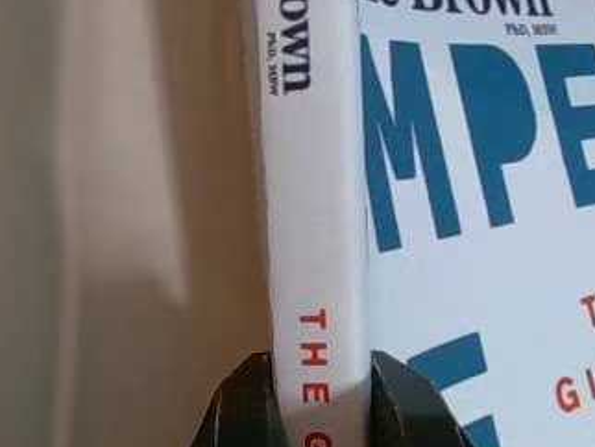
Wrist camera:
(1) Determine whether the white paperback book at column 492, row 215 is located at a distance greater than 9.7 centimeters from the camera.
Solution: yes
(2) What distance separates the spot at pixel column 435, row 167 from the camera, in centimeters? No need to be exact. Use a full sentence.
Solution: The z-distance from the camera to the spot at pixel column 435, row 167 is 14 centimeters.
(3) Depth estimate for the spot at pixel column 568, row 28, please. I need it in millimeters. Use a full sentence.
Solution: The spot at pixel column 568, row 28 appears at a camera distance of 184 millimeters.
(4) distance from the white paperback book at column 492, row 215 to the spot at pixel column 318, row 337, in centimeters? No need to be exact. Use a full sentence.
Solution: The segment joining the white paperback book at column 492, row 215 and the spot at pixel column 318, row 337 has a length of 8 centimeters.
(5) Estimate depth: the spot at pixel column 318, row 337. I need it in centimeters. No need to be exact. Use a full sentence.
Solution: Looking through the camera, the spot at pixel column 318, row 337 is about 9 centimeters away.
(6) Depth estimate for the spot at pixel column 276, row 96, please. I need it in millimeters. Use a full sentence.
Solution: From the viewpoint of this photo, the spot at pixel column 276, row 96 is 88 millimeters away.
